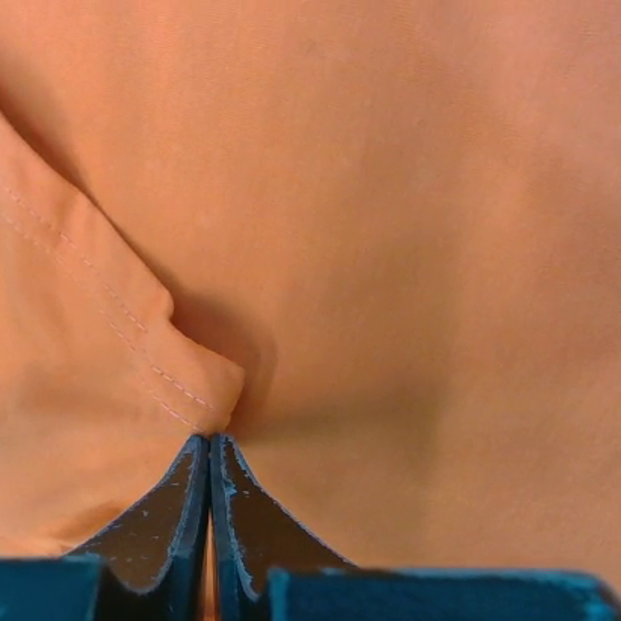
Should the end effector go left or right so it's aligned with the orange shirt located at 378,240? right
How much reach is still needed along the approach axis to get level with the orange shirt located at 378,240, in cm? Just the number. 2.3
